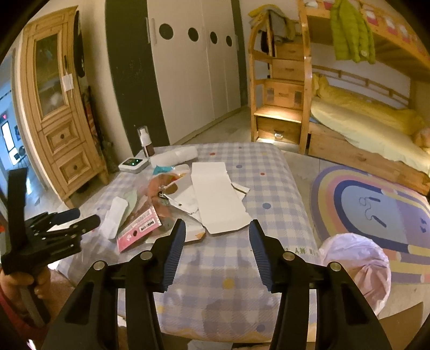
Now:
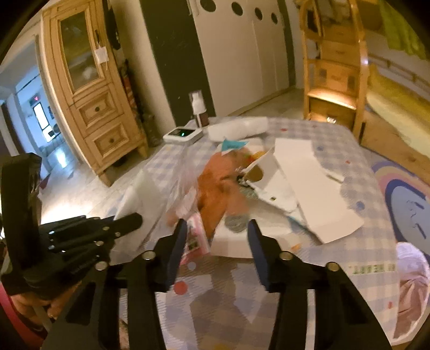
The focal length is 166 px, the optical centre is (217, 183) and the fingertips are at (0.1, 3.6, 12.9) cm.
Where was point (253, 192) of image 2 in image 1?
[167, 201]
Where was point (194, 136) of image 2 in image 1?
[141, 165]
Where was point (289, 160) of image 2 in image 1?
[203, 178]
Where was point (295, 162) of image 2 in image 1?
[209, 179]
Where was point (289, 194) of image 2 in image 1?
[193, 202]
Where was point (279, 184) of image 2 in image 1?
[187, 195]
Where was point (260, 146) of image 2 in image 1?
[186, 169]
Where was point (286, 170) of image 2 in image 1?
[196, 186]
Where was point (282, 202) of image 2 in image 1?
[186, 207]
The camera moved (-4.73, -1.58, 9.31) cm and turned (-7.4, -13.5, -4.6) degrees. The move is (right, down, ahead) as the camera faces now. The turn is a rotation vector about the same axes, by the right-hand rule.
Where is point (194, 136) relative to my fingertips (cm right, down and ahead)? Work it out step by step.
In image 1: (141, 165)
Lens distortion: small
Without the rotation = (141, 165) rotated by (7.4, 13.5, 4.6) degrees = (186, 141)
Parallax in x = 186 - 194 = -8 px, too small to triangulate
Depth by eye ~ 34.1 cm
Right of the camera ~ -4.8 cm
Down from the camera ~ -9.9 cm
From the fingertips = (right, down, depth) - fingertips = (-4.8, -9.9, 34.1) - (0.1, 3.6, 12.9) = (-4.9, -13.5, 21.2) cm
If I closed now, would that point be between the fingertips? no
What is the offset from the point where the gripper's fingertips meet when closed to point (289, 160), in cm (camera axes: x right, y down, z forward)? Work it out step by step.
In image 1: (203, 178)
Lens distortion: too large to triangulate
Depth by eye ~ 22.2 cm
Right of the camera ~ 10.4 cm
Down from the camera ~ -3.3 cm
From the fingertips = (right, down, depth) - fingertips = (10.4, -3.3, 22.2) - (0.1, 3.6, 12.9) = (10.3, -6.9, 9.3) cm
If I closed now, would that point be between the fingertips? no
